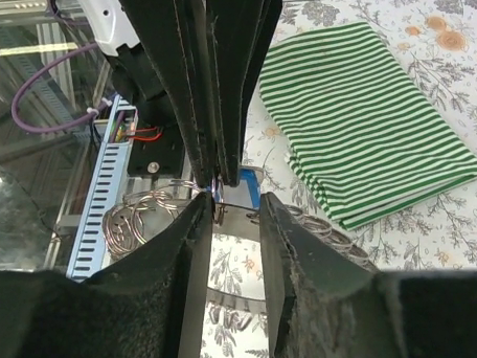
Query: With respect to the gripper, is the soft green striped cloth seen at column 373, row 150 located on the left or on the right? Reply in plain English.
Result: The soft green striped cloth lies to the gripper's right.
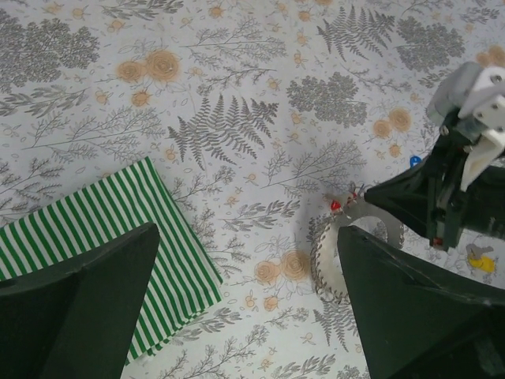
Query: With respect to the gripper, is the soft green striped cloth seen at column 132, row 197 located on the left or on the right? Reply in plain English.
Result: The soft green striped cloth lies to the gripper's left.
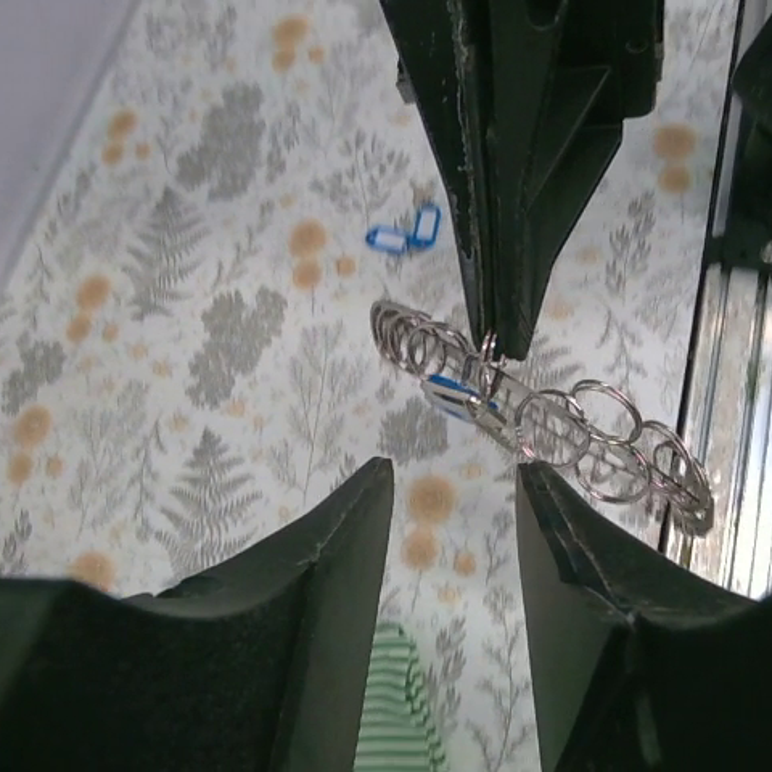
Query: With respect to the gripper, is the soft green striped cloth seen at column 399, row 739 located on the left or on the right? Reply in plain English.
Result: The soft green striped cloth lies to the gripper's left.
